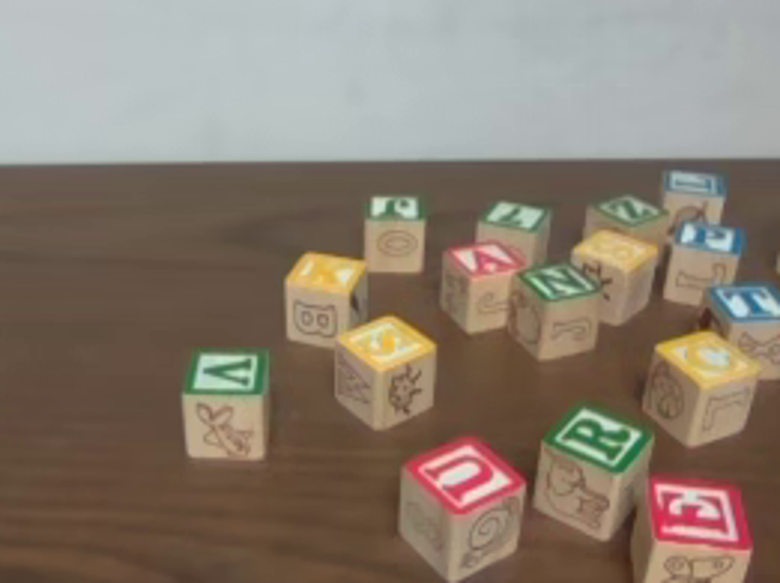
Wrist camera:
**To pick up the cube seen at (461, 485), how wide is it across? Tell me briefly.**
I'd estimate 46mm.

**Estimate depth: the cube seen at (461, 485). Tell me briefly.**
Approximately 314mm.

